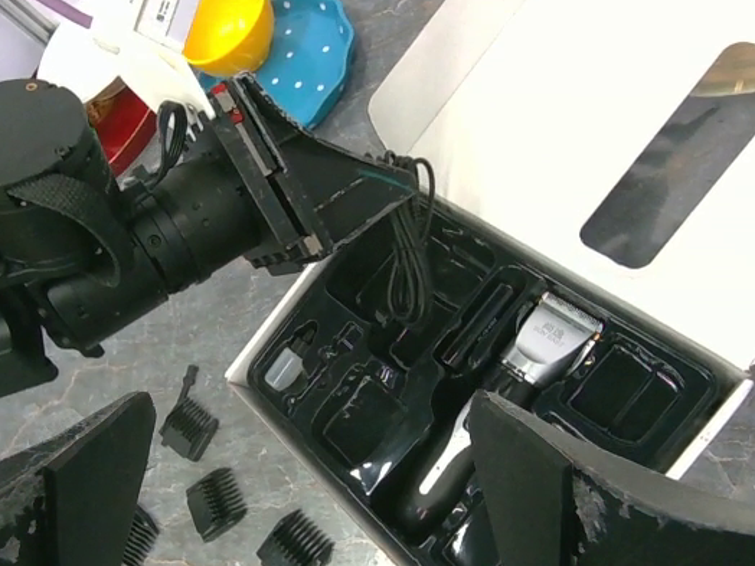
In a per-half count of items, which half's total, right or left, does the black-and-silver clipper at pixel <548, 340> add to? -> right
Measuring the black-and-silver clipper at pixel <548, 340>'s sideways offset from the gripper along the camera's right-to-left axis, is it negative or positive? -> negative
